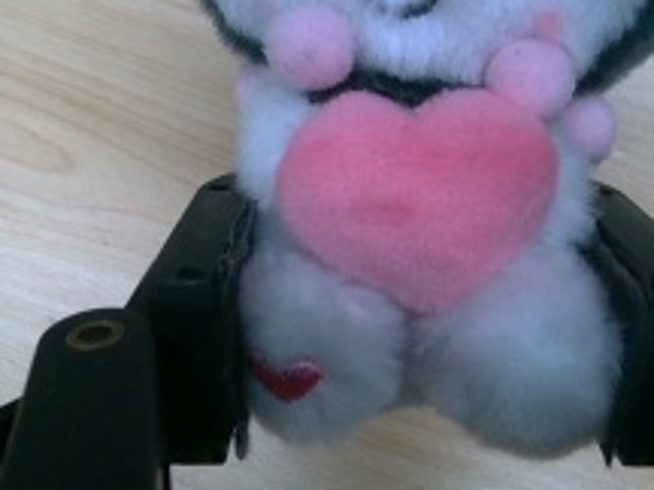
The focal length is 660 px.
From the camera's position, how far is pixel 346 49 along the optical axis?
67mm

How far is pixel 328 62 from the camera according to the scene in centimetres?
6.7

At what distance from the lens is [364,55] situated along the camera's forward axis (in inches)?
2.71

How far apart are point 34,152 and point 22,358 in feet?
0.175

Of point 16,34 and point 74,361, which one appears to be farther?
point 16,34

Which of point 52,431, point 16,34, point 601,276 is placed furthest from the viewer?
point 16,34

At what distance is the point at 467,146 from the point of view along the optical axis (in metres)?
0.062

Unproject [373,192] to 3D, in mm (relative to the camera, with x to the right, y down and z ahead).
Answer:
(5, -5, 62)

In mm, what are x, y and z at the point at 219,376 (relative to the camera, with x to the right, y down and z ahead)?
(-12, 15, 76)

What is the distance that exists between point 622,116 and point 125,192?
12.9cm

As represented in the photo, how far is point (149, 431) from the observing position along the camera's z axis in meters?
0.058

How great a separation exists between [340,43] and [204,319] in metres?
0.033

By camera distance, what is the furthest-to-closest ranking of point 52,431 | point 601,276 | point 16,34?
point 16,34 > point 601,276 > point 52,431

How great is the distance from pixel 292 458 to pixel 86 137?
0.321 ft

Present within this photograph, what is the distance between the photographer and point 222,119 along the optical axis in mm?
168

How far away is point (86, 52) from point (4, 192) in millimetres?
42

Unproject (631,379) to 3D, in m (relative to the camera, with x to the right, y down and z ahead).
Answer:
(0.034, 0.015, 0.074)

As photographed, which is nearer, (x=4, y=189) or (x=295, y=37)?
(x=295, y=37)

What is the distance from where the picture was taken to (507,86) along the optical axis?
0.216ft

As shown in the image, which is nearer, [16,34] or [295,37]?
[295,37]

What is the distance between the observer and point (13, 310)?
6.87 inches

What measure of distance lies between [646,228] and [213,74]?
117 mm

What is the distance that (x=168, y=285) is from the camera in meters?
0.073
